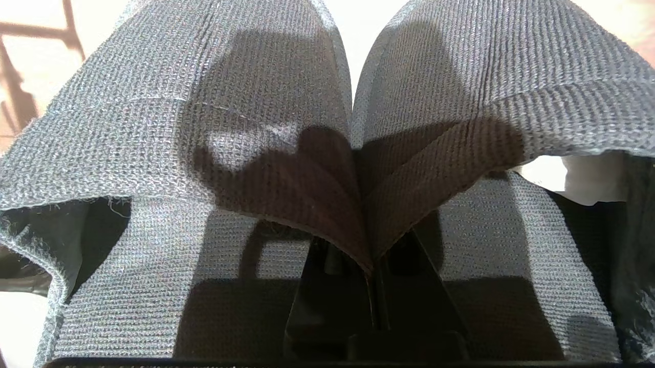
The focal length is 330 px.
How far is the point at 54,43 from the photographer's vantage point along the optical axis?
1.363 ft

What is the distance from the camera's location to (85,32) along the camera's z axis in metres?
0.412

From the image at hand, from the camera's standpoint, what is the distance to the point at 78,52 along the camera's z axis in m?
0.418

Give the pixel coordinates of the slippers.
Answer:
(215,128)

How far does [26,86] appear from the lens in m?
0.431

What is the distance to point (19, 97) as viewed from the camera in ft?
1.430
